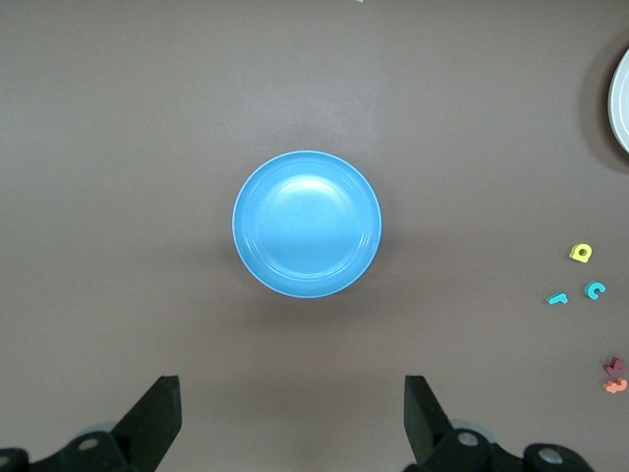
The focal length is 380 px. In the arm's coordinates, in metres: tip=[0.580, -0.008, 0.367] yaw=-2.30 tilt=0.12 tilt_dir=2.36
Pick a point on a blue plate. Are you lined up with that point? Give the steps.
Blue plate: at (307, 223)
Where the gripper would land: (311, 231)
Gap right in the image ≈ -0.006 m
Gap up in the image ≈ 0.010 m
Image right, in the arm's axes = (cos(yaw), sin(yaw)) = (cos(-2.30), sin(-2.30)) = (-0.666, -0.746)
Image up, in the arm's axes = (-sin(yaw), cos(yaw)) = (0.746, -0.666)
Move = gap right × image right + gap up × image up = -0.006 × (-0.666, -0.746) + 0.010 × (0.746, -0.666) = (0.011, -0.002) m
Target = tip + move = (0.580, -0.008) + (0.011, -0.002) = (0.591, -0.010) m
Distance to move = √(0.011² + (-0.002)²) = 0.011 m
Lined up (within 0.02 m)? 0.011 < 0.02, so yes
